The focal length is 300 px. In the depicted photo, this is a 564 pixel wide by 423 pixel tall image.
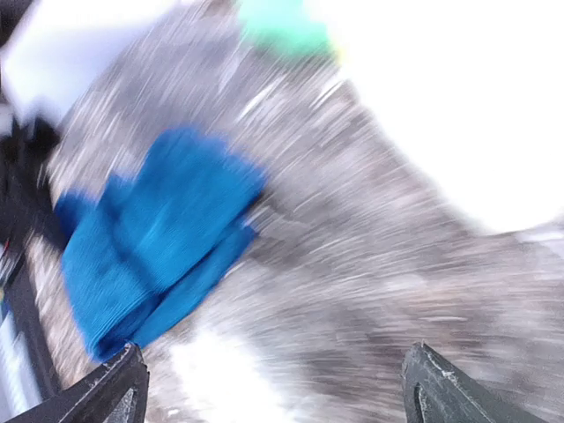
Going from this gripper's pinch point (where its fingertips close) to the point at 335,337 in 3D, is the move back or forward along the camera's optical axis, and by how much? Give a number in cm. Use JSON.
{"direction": "forward", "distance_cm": 6.1}

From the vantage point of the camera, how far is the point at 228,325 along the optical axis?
0.179 m

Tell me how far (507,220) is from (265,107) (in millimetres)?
210

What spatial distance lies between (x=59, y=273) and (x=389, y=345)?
0.316 m

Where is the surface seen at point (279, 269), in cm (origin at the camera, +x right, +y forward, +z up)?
(0.4, 18.5, -3.5)

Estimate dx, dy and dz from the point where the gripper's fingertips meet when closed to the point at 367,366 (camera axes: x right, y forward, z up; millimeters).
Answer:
(49, 48, -30)

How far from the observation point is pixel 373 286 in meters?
0.160

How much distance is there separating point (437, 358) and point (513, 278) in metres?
0.101

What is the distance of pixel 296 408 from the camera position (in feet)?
0.468

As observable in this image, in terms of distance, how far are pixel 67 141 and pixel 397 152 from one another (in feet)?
1.541

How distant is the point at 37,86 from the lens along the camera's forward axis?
431 mm

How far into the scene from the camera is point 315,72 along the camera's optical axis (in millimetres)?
257

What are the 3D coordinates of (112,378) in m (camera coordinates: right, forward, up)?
(-0.048, 0.071, -0.049)

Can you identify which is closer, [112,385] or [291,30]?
[112,385]

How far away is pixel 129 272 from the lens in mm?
196

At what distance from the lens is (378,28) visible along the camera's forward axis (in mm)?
186

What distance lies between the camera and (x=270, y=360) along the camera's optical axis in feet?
0.527

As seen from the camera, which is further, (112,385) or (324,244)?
(324,244)

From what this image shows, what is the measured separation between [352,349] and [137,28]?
0.679m

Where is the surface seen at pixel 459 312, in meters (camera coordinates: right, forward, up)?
(0.100, 0.136, -0.054)

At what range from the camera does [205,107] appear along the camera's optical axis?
28.8cm

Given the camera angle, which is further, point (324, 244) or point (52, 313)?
point (52, 313)

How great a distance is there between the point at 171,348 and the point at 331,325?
0.110 meters

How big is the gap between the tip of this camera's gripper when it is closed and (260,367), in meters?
0.077

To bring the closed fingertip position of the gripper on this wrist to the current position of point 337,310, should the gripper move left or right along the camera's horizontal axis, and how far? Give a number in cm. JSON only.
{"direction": "right", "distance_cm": 3.5}

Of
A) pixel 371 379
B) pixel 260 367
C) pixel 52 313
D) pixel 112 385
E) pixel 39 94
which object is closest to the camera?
pixel 112 385

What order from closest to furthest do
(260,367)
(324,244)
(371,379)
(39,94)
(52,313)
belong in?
(371,379) → (260,367) → (324,244) → (52,313) → (39,94)
